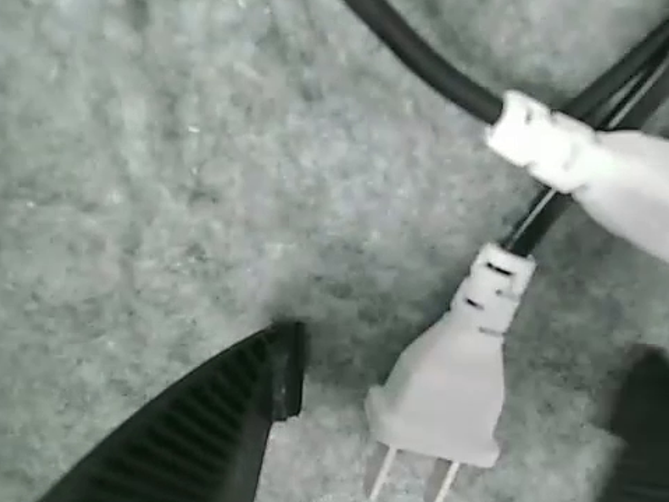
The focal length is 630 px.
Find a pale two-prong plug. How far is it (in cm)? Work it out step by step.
Location: (444, 395)
Endpoints: (394, 365), (505, 387)
Size in the image = sqrt((505 - 394)**2 + (387 - 365)**2) = 113 px
Actual size ~ 2.0 cm
Distance = focal length * actual size / size in the image = 630 * 2.0 / 113 = 11.2 cm
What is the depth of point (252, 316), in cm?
11.5
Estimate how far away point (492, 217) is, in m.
0.105
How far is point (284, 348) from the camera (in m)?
0.109
